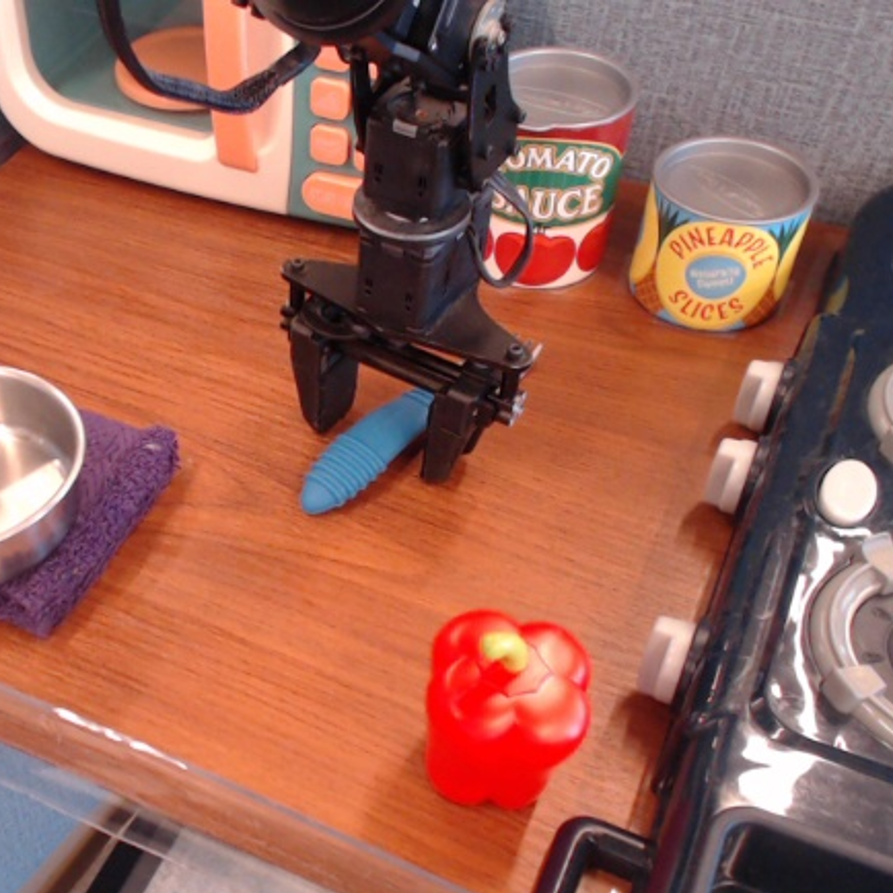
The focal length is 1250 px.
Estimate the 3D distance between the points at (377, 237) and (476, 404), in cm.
7.2
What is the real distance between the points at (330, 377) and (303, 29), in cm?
19.4
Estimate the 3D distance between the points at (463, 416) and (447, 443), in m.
0.02
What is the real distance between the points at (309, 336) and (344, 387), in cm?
4.4
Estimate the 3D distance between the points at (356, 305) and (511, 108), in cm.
8.8
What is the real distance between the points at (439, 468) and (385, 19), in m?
0.20
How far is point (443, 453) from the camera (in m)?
0.47
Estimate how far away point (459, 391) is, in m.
0.45
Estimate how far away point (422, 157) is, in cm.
39.6
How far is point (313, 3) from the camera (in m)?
0.30
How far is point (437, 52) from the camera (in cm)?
34.9
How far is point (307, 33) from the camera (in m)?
0.31
